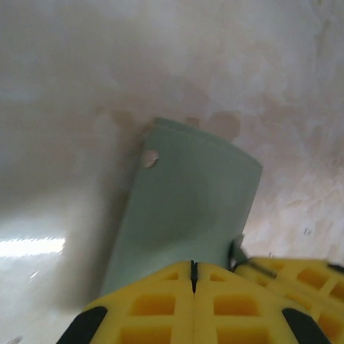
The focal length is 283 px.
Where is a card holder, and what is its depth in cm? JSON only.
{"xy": [191, 208], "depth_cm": 11.4}
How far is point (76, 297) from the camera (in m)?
0.127
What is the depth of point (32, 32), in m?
0.087
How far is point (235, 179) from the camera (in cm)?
12.4
